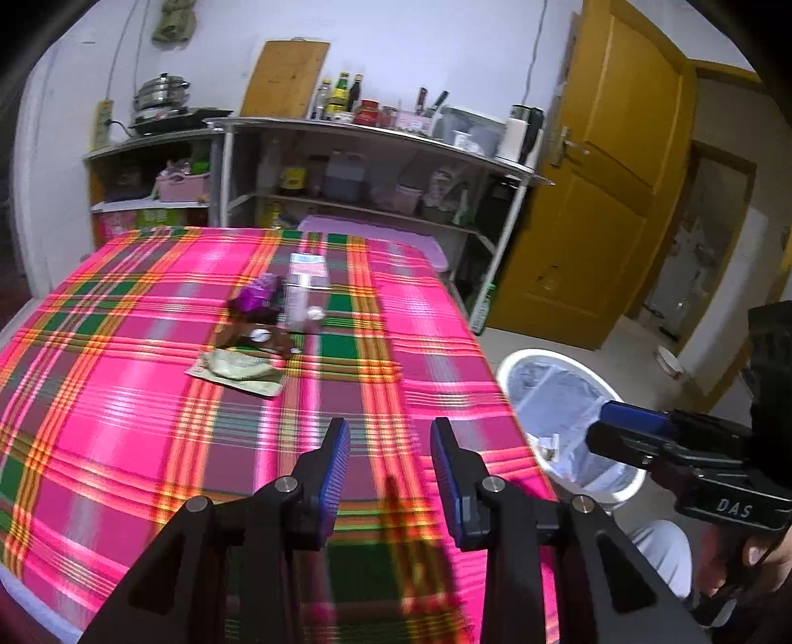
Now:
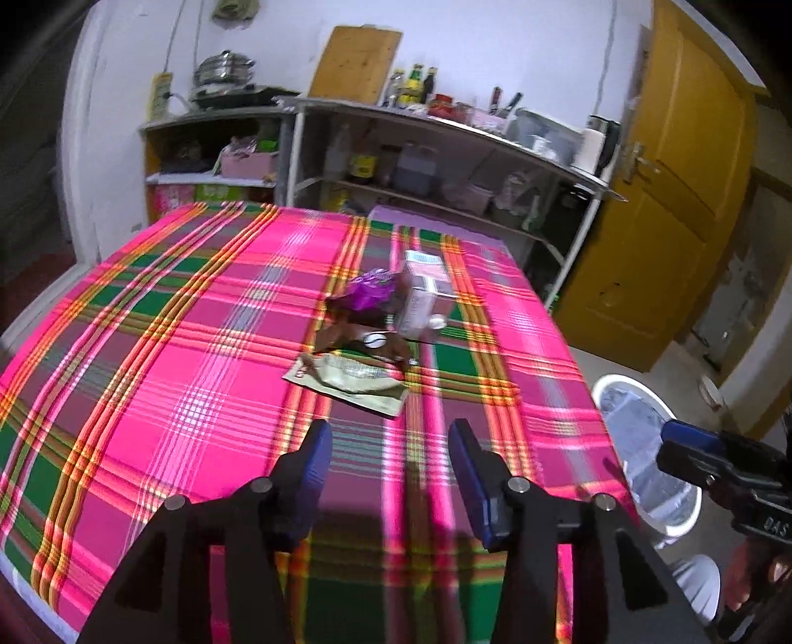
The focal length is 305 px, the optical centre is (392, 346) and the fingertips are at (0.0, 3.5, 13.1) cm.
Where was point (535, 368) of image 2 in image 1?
[425, 347]
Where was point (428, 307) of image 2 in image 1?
[304, 301]
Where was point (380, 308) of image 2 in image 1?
[268, 307]
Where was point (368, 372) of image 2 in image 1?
[251, 362]
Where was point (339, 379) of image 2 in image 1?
[227, 370]
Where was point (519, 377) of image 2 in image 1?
[403, 356]
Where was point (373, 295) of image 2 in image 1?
[258, 296]
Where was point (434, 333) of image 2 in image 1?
[318, 324]
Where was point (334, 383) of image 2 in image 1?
[223, 373]
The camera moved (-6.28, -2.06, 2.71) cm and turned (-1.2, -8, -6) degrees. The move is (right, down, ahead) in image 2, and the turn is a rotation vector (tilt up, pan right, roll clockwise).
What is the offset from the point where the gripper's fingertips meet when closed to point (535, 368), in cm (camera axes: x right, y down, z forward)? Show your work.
Match in image 1: (425, 347)
Lens distortion: too large to triangulate
Estimated depth: about 26.8 cm
Right of the camera: about 13.6 cm
Down from the camera: about 2.1 cm
Offset = (right, down, depth) - fingertips = (13.6, 2.1, 26.8) - (0.0, 3.5, 13.1) = (13.6, -1.4, 13.7) cm
Between the fingers? no
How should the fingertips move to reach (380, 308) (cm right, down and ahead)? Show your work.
Match in image 1: (268, 307)
Lens distortion: too large to triangulate
Estimated depth: about 23.9 cm
Right of the camera = (x - centre x) * depth / focal length = (380 - 392) * 23.9 / 305 = -0.9 cm
Down from the camera = (y - centre y) * depth / focal length = (308 - 346) * 23.9 / 305 = -3.0 cm
Offset = (right, down, depth) - fingertips = (-0.9, -3.0, 23.9) - (0.0, 3.5, 13.1) = (-0.9, -6.5, 10.8) cm
Between the fingers? no
